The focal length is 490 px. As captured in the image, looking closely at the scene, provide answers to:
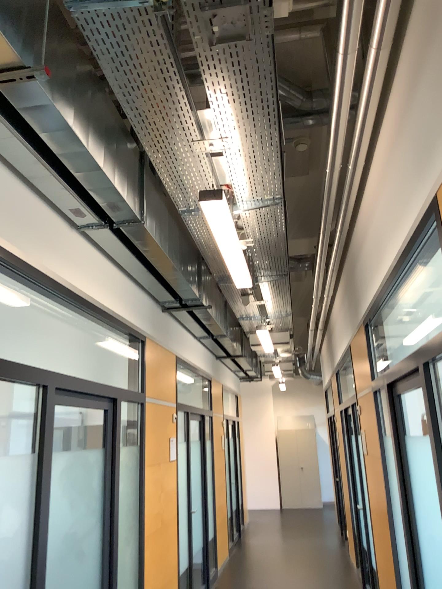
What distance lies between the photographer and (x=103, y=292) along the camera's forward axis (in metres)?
3.27

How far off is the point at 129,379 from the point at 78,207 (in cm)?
182

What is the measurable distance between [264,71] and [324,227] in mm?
2520

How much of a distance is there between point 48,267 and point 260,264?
209 cm

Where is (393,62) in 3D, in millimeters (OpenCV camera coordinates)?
(829, -1081, 2336)

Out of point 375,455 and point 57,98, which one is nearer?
point 57,98

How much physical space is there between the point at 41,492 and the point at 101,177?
154 centimetres

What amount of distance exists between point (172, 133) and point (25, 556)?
2.12 meters

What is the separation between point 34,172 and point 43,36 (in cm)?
81

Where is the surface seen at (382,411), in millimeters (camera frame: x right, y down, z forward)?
(1281, 977, 3865)

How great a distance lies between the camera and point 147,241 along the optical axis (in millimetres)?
3264

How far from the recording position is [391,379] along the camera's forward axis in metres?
2.77

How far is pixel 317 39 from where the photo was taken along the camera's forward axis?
279 centimetres

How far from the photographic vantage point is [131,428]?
3490 millimetres

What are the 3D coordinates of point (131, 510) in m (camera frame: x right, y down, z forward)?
(-0.61, 1.52, 3.34)

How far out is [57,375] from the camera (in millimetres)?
2547

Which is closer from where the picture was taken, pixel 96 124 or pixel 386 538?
pixel 96 124

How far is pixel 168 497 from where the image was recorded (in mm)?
4324

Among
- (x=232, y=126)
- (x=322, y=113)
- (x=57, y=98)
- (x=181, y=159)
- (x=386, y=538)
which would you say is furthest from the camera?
(x=386, y=538)

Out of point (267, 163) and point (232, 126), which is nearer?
point (232, 126)

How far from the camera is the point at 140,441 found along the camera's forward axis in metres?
4.05

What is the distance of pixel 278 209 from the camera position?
11.1 feet

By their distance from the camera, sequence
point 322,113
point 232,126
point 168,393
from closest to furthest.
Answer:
1. point 232,126
2. point 322,113
3. point 168,393
